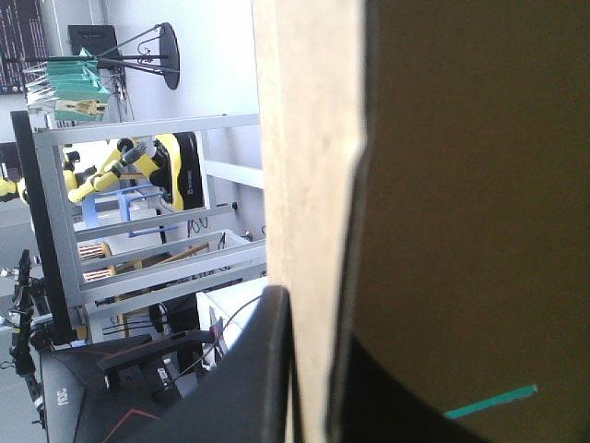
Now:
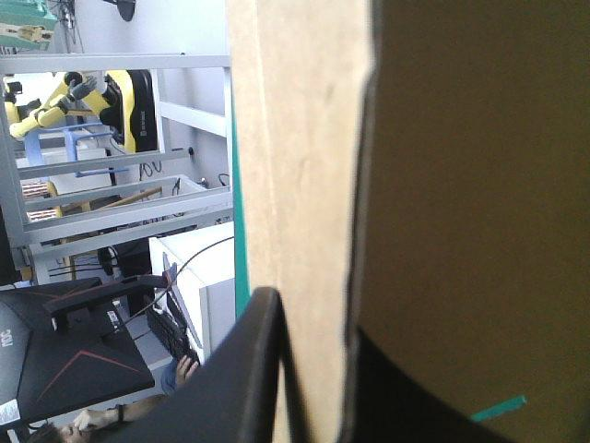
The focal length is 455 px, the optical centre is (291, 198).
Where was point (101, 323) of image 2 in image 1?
[152, 381]
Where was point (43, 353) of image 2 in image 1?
[97, 412]
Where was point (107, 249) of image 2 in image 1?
[157, 306]
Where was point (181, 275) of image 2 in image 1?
[227, 329]
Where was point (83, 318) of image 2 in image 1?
[134, 376]
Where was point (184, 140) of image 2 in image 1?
[228, 196]
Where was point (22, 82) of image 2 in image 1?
[79, 151]
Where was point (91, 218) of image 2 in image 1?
[143, 275]
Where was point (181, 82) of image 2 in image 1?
[223, 141]
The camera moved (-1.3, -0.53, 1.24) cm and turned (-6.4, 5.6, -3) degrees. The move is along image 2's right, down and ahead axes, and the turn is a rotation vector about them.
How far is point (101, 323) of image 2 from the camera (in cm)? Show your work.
In image 1: (152, 381)
Lens distortion: small
Without the rotation = (152, 381) rotated by (6.4, -5.6, 3) degrees = (100, 321)
Parallax in y = 321 − 323 = -2 px, too small to triangulate
Depth by eye ≈ 143.3 cm
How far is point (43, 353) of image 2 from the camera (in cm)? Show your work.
In image 1: (97, 412)
Lens distortion: small
Without the rotation = (97, 412) rotated by (6.4, -5.6, 3) degrees = (42, 350)
Parallax in y = 350 − 353 = -3 px, too small to triangulate
Depth by eye ≈ 129.7 cm
